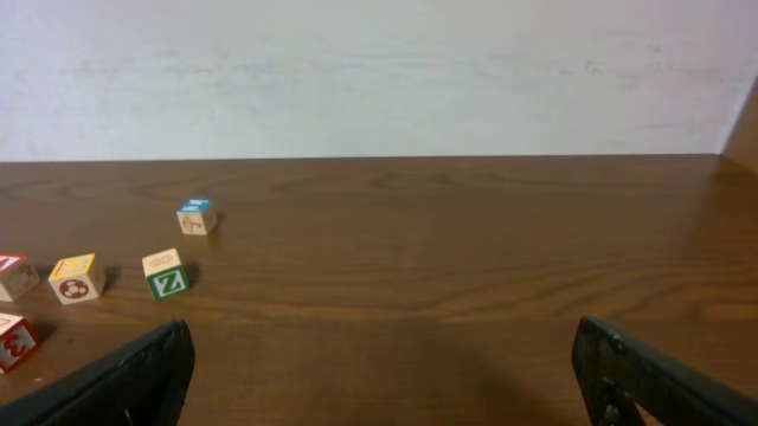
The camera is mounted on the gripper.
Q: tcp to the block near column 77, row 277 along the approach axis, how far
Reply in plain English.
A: 0.207m or so.
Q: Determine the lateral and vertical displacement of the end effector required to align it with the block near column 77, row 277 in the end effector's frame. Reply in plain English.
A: Go 0.264m to the left and 0.121m down.
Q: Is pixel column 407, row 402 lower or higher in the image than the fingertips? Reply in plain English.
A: In the image, pixel column 407, row 402 appears lower than the fingertips.
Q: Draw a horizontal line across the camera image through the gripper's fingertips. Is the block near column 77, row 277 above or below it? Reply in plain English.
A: In the camera image, the block near column 77, row 277 is above the gripper's fingertips.
